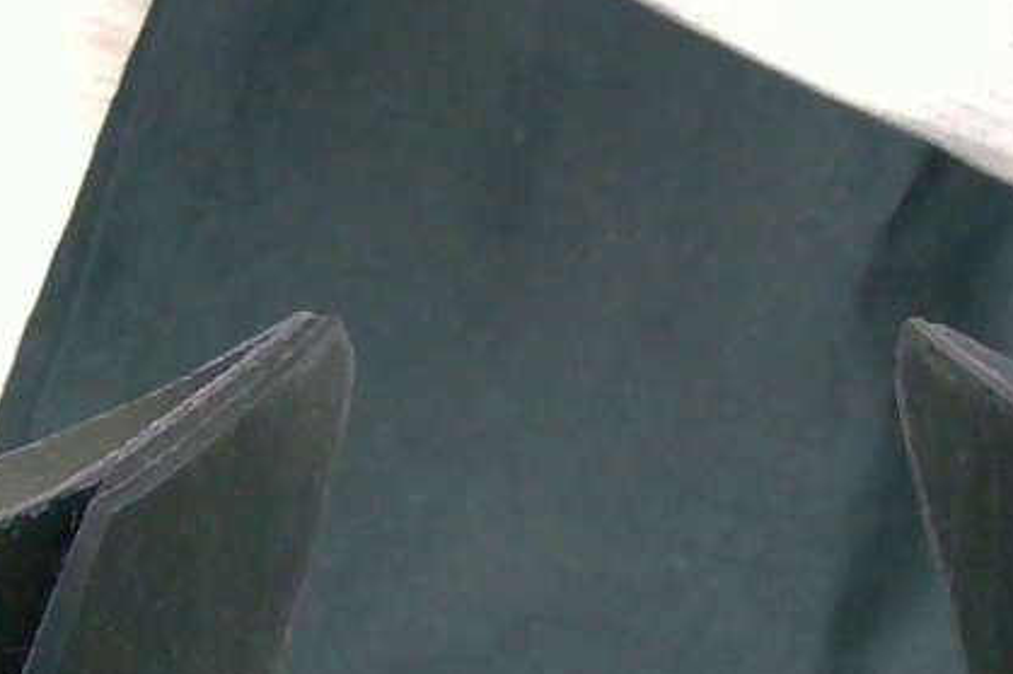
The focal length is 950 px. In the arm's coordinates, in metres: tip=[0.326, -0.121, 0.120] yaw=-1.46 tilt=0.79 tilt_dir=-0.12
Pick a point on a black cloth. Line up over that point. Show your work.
Black cloth: pixel (622, 573)
Where the gripper would land: (537, 257)
Gap right in the image ≈ 0.023 m
Gap up in the image ≈ -0.090 m
Image right, in the arm's axes = (cos(yaw), sin(yaw)) = (cos(-1.46), sin(-1.46)) = (0.111, -0.994)
Image up, in the arm's axes = (-sin(yaw), cos(yaw)) = (0.994, 0.111)
Move = gap right × image right + gap up × image up = 0.023 × (0.111, -0.994) + (-0.090) × (0.994, 0.111) = (-0.087, -0.033) m
Goal = tip + move = (0.326, -0.121) + (-0.087, -0.033) = (0.239, -0.154) m
Length of the move = √((-0.087)² + (-0.033)²) = 0.093 m
Lined up before moving (within 0.02 m)? 0.093 ≥ 0.02, so no
